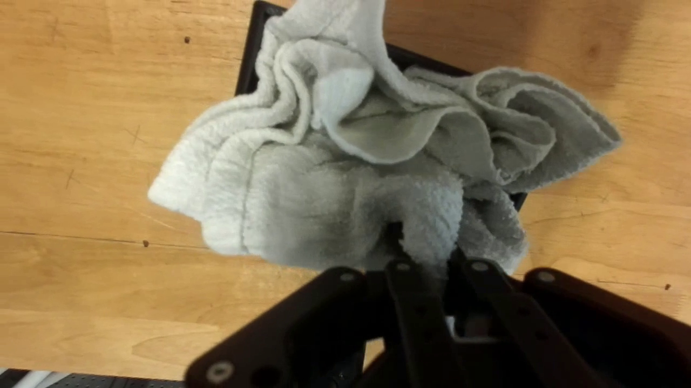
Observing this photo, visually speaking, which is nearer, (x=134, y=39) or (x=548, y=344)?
(x=548, y=344)

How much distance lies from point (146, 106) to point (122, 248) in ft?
0.415

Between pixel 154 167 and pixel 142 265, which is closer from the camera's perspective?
pixel 154 167

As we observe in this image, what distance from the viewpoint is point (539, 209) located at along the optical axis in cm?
32.2

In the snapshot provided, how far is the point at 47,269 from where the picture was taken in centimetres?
34.5

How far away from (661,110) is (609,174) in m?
0.057

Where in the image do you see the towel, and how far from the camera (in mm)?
[302,188], 154 mm

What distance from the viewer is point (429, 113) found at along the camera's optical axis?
151 millimetres

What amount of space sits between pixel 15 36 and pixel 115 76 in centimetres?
7.0

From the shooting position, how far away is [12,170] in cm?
31.3

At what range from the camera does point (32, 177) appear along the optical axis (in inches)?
12.39

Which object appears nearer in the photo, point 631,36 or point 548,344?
point 548,344

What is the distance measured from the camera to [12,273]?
34.6 centimetres

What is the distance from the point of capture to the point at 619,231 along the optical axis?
328 mm

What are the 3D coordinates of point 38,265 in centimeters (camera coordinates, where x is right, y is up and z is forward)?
(-26.8, -6.0, 34.3)

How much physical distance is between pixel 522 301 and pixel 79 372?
1.447ft

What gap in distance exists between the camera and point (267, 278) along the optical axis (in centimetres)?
34.7

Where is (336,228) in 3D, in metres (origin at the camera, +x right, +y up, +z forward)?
(-0.004, -0.012, 0.152)
